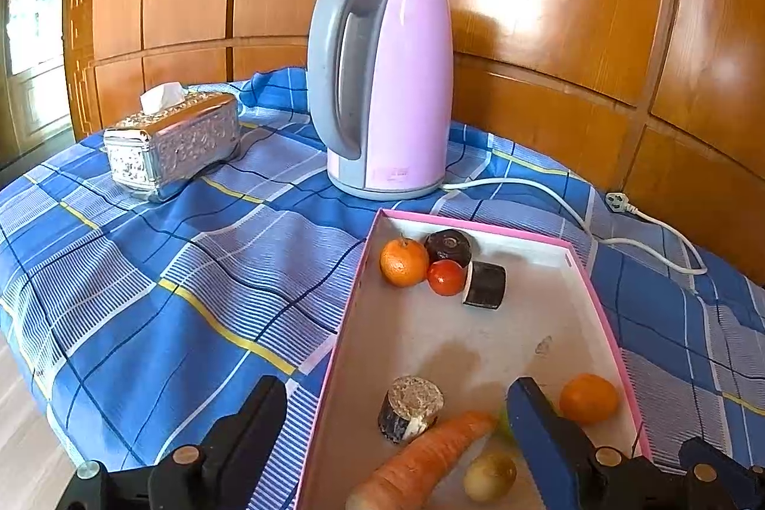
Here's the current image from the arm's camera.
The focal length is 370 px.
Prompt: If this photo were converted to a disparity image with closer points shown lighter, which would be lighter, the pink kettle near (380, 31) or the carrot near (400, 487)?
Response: The carrot

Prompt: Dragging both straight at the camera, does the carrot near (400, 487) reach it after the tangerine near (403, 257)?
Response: No

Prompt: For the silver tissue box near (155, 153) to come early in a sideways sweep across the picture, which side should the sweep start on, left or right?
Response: Left

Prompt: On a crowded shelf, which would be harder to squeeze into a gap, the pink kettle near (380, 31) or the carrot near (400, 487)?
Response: The pink kettle

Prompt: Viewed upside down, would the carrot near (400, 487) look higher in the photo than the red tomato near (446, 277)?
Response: Yes

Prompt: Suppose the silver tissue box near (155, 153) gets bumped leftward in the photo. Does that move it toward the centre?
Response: No

